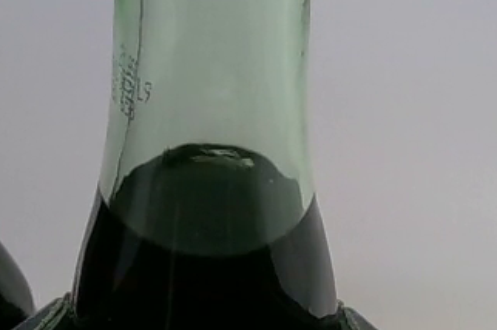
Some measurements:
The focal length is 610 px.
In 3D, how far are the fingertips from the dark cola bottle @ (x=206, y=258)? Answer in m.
0.049 m
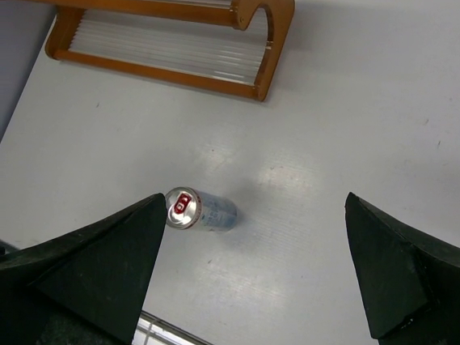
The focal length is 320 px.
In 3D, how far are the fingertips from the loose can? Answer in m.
0.249 m
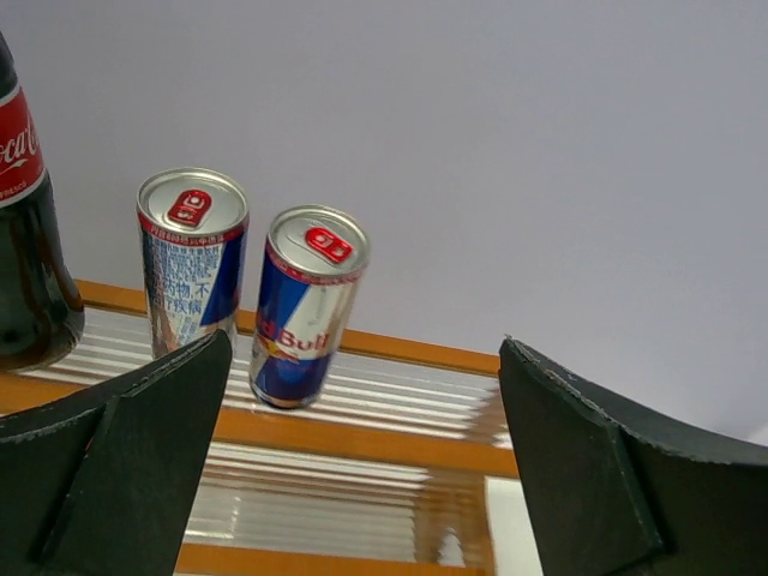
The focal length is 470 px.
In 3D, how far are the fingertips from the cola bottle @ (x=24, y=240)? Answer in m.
0.193 m
